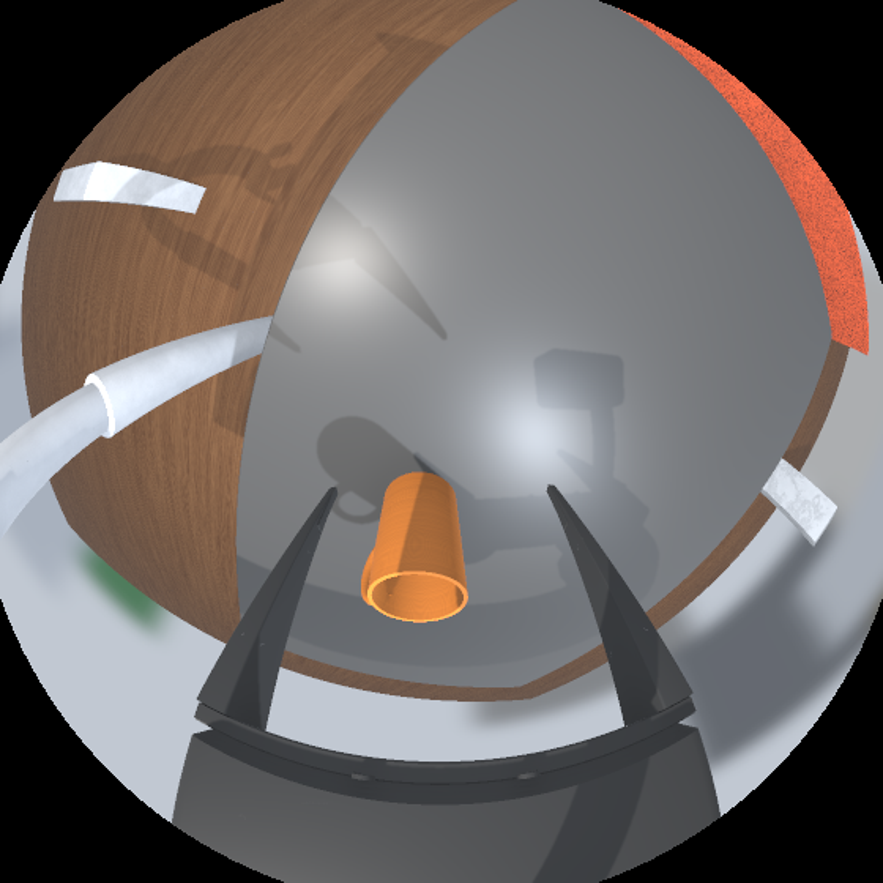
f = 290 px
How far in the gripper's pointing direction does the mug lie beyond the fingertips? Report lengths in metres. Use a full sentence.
The gripper's remaining advance to be level with the mug is 0.013 m.
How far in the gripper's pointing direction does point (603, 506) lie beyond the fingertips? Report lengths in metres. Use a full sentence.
The gripper's remaining advance to be level with point (603, 506) is 0.109 m.
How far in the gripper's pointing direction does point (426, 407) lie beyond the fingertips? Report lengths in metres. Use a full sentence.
The gripper's remaining advance to be level with point (426, 407) is 0.103 m.
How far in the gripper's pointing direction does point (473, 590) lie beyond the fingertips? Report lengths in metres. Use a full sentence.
The gripper's remaining advance to be level with point (473, 590) is 0.106 m.
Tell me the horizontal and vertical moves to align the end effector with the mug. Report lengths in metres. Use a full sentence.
Lining up the fingers on the mug means moving them 0.016 m to the left and 0.057 m down.
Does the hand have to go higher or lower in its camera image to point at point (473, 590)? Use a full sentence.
To point right at point (473, 590), the image-frame shift for the gripper is down.
